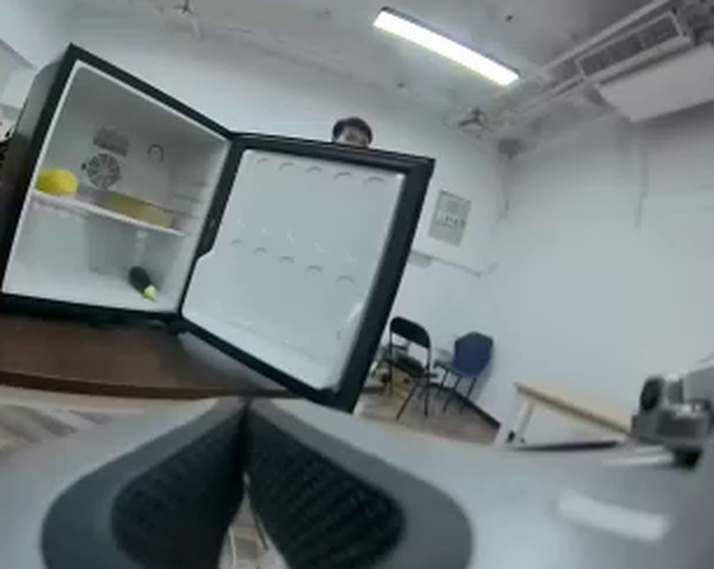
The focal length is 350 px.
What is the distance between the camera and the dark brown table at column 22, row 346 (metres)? 0.374 m.
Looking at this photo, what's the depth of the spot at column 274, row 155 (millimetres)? 690 mm.
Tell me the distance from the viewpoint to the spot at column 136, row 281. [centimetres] 73.2 cm.
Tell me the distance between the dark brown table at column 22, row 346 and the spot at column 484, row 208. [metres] 4.811 m.
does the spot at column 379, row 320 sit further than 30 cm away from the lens Yes.
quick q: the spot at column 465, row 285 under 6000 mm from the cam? Yes.
